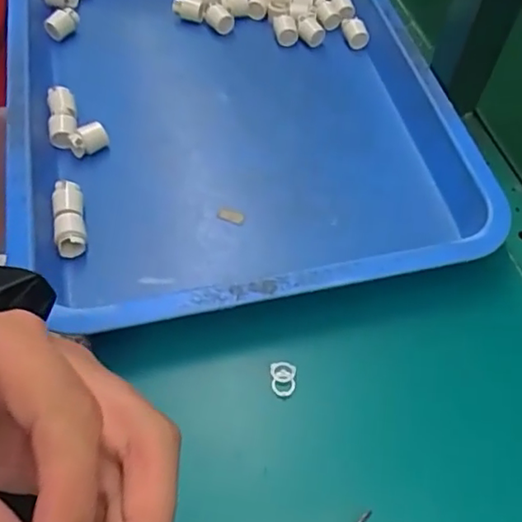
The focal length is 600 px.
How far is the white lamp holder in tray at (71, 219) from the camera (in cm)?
42.5
